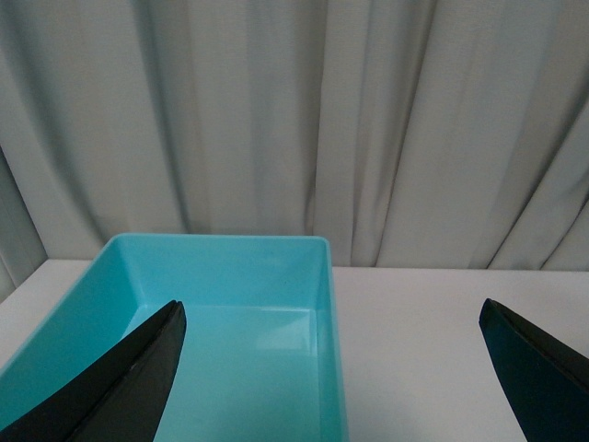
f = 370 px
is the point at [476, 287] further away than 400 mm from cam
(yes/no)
yes
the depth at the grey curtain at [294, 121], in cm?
Depth: 40.9 cm.
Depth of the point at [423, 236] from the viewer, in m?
It's 0.492 m away.
